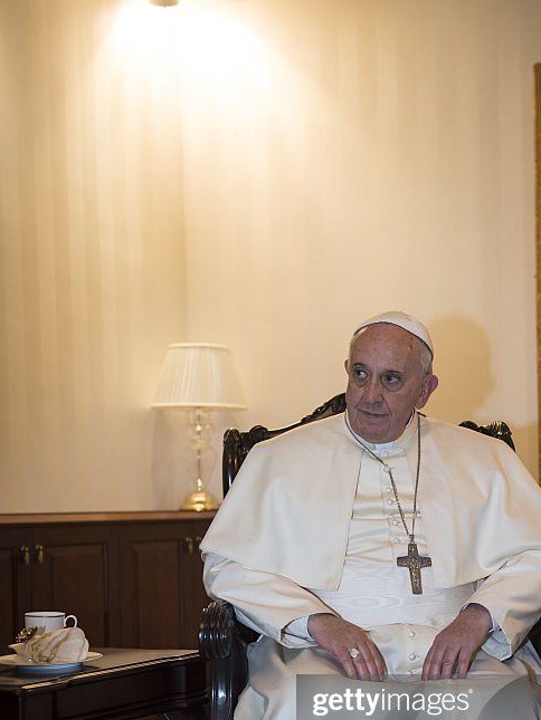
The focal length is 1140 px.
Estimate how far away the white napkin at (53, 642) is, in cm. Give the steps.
Edges: (17, 650), (89, 645)
Actual span: about 17.0 cm
Apparent span = sqrt((89 - 17)^2 + (650 - 645)^2) = 72 px
Depth = focal length * actual span / apparent span = 1140 * 17.0 / 72 = 269.2 cm
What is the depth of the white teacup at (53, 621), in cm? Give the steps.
Edges: (23, 621), (77, 621)
Actual span: about 13.3 cm
Apparent span = 77 - 23 = 54 px
Depth = focal length * actual span / apparent span = 1140 * 13.3 / 54 = 280.8 cm
